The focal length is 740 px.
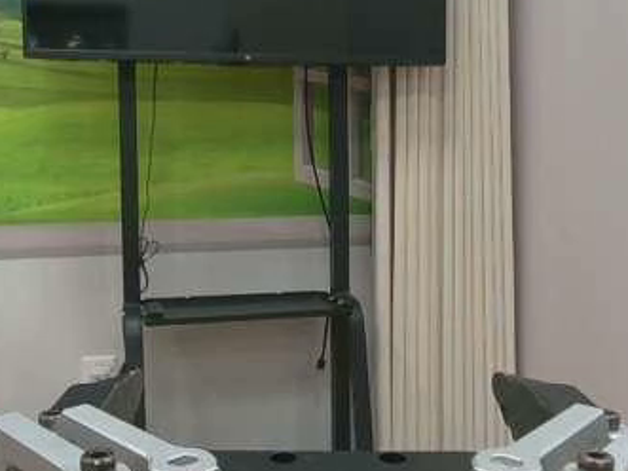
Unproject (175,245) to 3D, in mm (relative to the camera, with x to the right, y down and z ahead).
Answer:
(-351, 26, 1869)

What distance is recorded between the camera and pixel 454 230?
74.37 inches

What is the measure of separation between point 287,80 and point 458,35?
440 millimetres

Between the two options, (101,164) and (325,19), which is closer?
(325,19)

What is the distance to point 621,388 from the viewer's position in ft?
5.250

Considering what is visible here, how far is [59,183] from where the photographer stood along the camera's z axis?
178.6 cm

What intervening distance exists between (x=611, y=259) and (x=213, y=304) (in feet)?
2.916

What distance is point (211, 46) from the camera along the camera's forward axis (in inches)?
62.99

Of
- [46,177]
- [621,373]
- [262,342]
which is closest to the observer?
[621,373]

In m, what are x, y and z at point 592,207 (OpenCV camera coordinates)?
(0.613, -0.062, 1.660)

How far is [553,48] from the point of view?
1.762m

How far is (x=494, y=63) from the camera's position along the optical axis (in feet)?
6.138

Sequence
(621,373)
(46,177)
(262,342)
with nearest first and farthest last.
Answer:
(621,373)
(46,177)
(262,342)

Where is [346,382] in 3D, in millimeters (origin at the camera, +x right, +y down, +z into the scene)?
(79, 370, 1887)

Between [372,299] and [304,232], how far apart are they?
9.66 inches

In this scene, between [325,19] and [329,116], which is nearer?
[325,19]

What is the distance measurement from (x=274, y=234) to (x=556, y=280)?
0.703m

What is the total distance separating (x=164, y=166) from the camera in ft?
6.040

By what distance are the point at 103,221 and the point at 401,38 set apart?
0.842 m

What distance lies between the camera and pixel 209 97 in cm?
185.0

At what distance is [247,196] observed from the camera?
189.8 centimetres

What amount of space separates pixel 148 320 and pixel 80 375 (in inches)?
14.81
